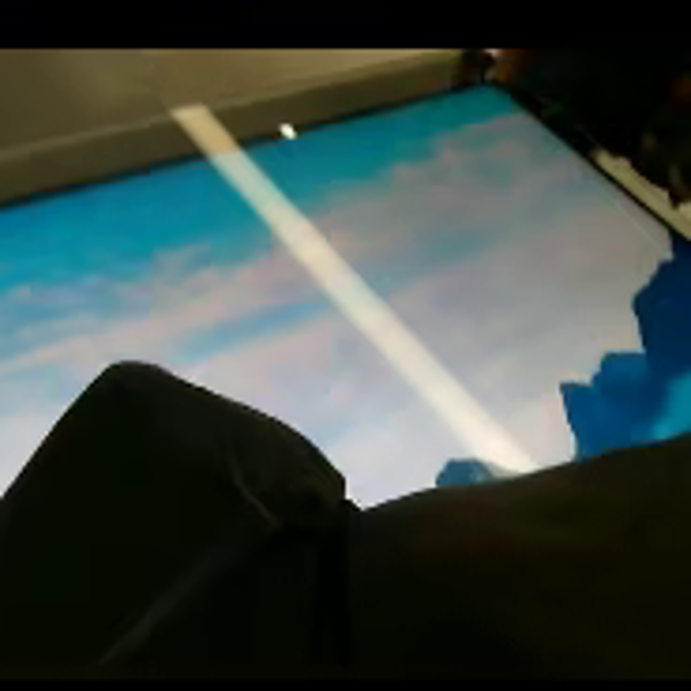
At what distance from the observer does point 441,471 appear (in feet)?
2.599

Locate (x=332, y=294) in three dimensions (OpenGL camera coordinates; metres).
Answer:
(-0.014, 0.051, -0.920)

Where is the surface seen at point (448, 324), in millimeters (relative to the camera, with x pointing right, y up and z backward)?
(104, 21, -920)

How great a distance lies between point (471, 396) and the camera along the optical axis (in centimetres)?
85.9

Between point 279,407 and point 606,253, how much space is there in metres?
0.455

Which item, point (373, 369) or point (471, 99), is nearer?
point (373, 369)

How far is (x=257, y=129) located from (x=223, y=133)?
44 mm

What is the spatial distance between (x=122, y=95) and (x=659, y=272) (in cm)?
65.6

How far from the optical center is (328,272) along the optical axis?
0.942 metres

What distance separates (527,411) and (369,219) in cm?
29.3

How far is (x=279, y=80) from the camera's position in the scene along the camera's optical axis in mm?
1173

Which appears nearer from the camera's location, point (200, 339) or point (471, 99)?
point (200, 339)

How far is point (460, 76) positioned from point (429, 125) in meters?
0.146

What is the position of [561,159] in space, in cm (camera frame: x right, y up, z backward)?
(27.2, 23.4, -116.1)

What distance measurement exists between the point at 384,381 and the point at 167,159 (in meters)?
0.385

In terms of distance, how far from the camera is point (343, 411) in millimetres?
819

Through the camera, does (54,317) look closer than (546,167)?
Yes

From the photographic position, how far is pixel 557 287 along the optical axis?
98.9 cm

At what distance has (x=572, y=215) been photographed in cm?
108.4

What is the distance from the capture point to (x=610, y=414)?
87.2 centimetres

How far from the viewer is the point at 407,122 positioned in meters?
1.159
